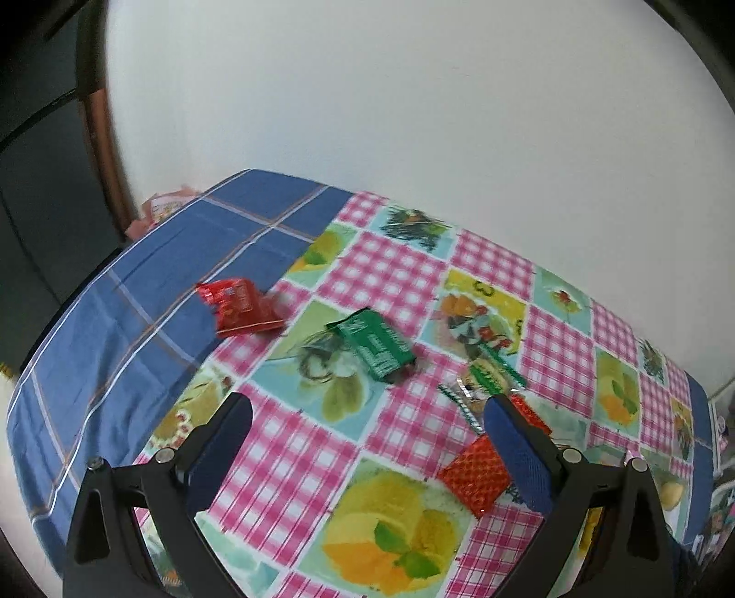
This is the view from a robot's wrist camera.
**Can you tell how far the crumpled red packet at <239, 307> is from the camera? Reply in plain English.**
25.1 cm, roughly.

**Could you estimate how far point <348, 174> is from the camera? Reply in plain English.**
44.4 cm, roughly.

**So how far away from us is the blue cloth at <138, 304> in this picture? Reply in plain English.**
Roughly 27.9 cm.

**Estimate how far from the lens the green wrapper at <375, 344> is. Reply in plain English.**
Depth: 25.7 cm.

**Need to know the nearer one: point <239, 417> or point <556, 364>. Reply in plain English.**
Going with point <239, 417>.

**distance from the blue cloth at <138, 304> to the green wrapper at <375, 344>? Reply in plain English.**
About 30.7 cm apart.

**I'd like the distance from the camera to point <209, 339>. Reply in plain English.**
Its depth is about 26.6 cm.

